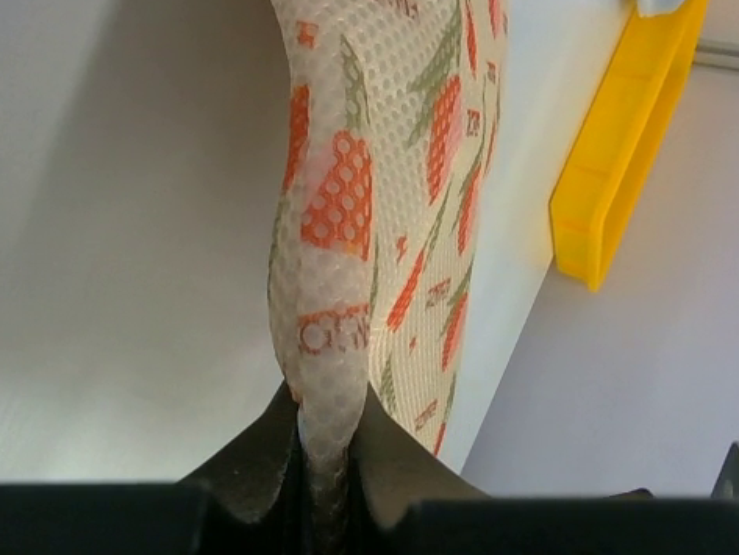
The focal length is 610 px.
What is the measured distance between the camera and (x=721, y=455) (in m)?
0.774

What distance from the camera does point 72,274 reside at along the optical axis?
0.572ft

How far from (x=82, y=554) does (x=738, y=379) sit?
0.910m

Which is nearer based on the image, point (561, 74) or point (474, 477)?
point (561, 74)

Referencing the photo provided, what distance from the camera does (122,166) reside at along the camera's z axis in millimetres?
179

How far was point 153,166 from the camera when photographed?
7.44 inches

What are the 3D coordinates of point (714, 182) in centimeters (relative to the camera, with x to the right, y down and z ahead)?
(47.8, -13.1, 87.9)

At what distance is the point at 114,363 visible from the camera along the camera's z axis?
7.87 inches

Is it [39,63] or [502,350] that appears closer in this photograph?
[39,63]

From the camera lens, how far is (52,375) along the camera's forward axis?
179 millimetres

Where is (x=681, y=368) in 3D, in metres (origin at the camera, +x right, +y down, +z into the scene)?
(0.409, 0.120, 0.820)

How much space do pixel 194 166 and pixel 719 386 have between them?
0.800 metres

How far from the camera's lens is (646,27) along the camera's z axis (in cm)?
71.7

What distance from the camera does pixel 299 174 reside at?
107mm

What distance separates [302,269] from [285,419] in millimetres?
27

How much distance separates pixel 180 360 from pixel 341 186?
149 mm

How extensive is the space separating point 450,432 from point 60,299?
1.795 ft

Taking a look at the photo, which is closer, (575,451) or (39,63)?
(39,63)

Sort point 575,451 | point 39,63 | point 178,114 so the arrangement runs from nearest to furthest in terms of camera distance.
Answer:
point 39,63 < point 178,114 < point 575,451

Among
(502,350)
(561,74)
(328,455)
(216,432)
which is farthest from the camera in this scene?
(502,350)

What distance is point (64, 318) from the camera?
17.7 centimetres

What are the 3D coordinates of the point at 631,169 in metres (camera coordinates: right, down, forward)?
(0.373, -0.153, 0.900)

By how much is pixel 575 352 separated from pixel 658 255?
177 millimetres
